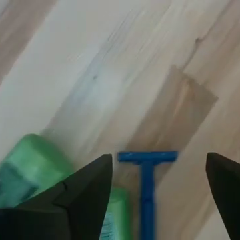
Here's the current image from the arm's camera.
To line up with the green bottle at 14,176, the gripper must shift left.
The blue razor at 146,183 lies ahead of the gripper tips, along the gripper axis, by one inch.
